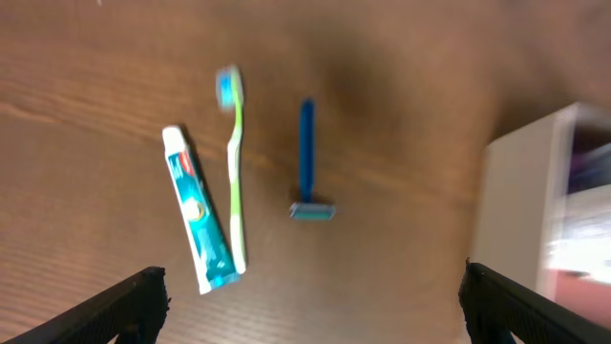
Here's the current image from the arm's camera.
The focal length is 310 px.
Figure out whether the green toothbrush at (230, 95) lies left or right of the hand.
I'm going with left.
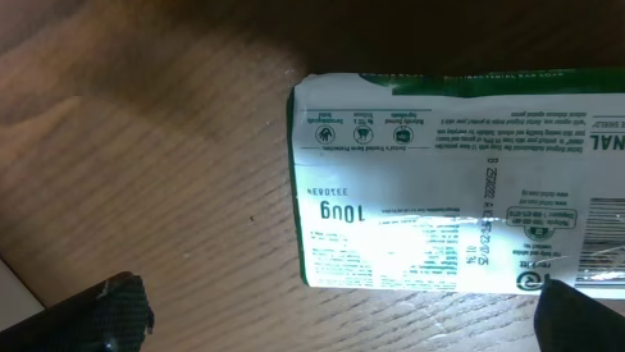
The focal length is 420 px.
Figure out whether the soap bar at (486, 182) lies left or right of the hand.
I'm going with right.
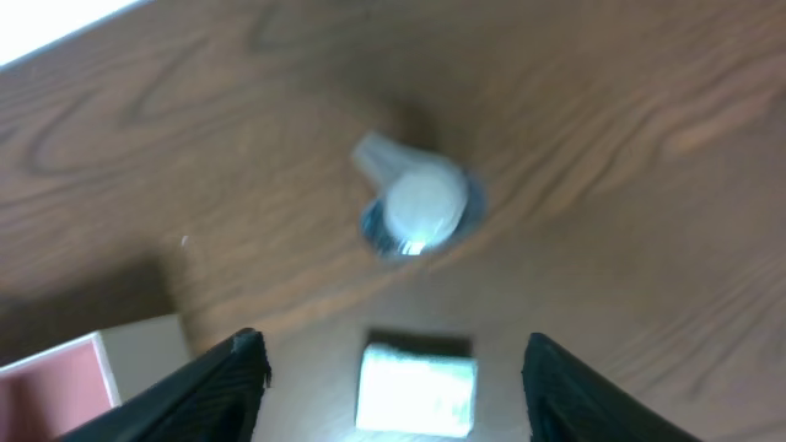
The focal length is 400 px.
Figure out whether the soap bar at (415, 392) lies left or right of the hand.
I'm going with right.
